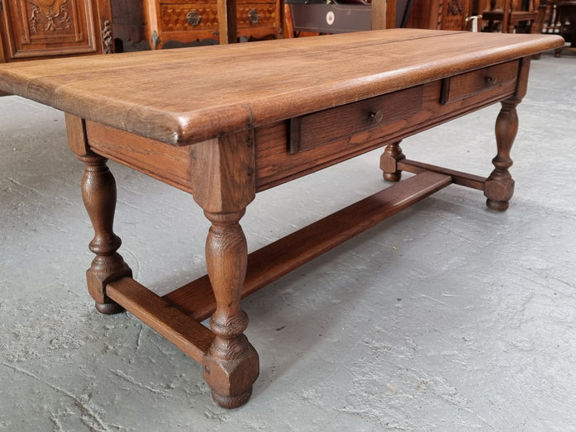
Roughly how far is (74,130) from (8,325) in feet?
1.83

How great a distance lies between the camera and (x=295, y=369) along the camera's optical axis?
1294mm

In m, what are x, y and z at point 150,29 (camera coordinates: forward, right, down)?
(4.65, -1.15, -1.57)

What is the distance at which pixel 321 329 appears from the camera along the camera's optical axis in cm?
145

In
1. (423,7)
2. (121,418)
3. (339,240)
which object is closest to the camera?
(121,418)

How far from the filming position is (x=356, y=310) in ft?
5.04

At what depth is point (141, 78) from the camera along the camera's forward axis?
1.14 m

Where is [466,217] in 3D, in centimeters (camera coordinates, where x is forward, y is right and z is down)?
(218, 70, 1)

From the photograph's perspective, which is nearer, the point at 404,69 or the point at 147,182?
the point at 404,69

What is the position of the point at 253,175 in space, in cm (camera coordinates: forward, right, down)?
(101, -6, -7)

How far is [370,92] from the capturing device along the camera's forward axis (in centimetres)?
112

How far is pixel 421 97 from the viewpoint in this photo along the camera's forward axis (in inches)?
55.7

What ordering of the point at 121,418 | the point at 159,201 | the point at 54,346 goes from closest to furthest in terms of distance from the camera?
the point at 121,418
the point at 54,346
the point at 159,201

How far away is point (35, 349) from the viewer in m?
1.34

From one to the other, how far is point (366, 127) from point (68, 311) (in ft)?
3.07

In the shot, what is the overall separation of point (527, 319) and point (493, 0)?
24.2ft

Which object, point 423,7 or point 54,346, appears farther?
point 423,7

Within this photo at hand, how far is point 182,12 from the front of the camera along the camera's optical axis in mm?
4676

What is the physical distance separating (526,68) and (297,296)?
1174 millimetres

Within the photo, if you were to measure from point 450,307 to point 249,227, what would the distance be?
0.81 meters

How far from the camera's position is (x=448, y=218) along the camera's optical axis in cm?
217

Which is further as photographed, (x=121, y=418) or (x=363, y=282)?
(x=363, y=282)

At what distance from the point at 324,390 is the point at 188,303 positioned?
39 cm
